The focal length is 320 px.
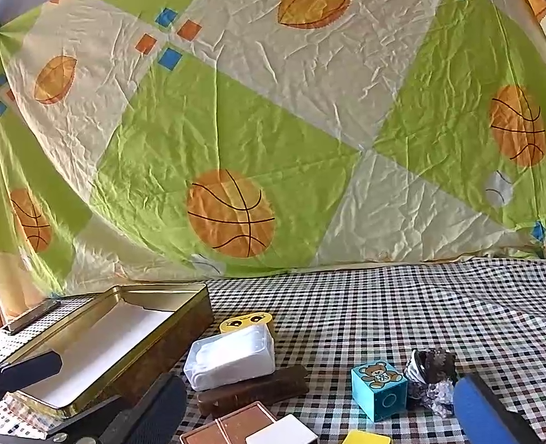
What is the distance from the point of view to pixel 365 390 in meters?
0.212

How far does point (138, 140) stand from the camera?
55.5cm

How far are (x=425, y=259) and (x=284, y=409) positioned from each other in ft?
1.315

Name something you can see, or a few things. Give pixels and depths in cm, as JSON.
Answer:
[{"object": "basketball-print sheet", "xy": [264, 132], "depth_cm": 52.9}, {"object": "blue bear cube", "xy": [379, 389], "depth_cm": 20.2}, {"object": "crumpled foil wrapper", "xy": [432, 373], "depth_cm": 20.4}, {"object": "open gold tin", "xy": [169, 326], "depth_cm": 34.0}, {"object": "brown bar", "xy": [253, 389], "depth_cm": 24.2}, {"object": "white ribbed case", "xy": [232, 358], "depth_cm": 24.8}]

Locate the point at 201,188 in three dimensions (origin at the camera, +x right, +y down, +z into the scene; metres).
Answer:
(-0.126, -0.061, 0.558)

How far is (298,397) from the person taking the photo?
0.822ft

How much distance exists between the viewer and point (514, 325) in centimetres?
28.9

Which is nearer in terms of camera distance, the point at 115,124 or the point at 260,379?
the point at 260,379

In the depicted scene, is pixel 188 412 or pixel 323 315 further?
pixel 323 315

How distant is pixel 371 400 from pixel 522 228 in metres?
0.493

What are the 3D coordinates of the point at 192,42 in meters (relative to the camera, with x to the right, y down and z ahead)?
(-0.157, -0.336, 0.520)

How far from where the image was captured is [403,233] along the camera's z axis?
20.58 inches

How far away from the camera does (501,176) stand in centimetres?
47.5

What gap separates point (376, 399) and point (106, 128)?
63.0 centimetres

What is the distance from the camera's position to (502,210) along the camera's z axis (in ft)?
1.584

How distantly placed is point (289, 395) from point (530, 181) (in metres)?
0.559

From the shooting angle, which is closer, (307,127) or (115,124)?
(307,127)

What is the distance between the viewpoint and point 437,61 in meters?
0.469
